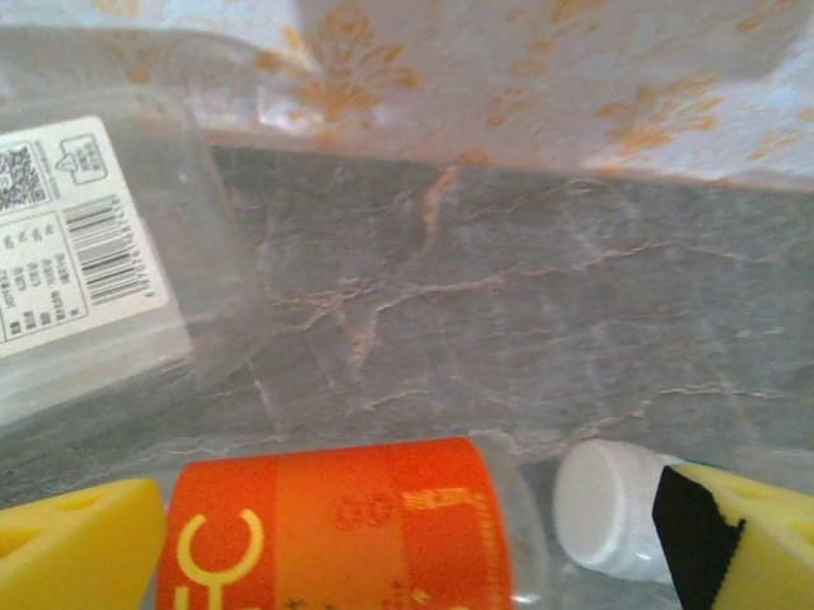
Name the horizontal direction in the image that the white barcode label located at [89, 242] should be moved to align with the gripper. Right
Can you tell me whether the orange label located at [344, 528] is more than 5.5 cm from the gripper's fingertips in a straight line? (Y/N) N
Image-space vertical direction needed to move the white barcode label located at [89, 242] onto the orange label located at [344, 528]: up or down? Down
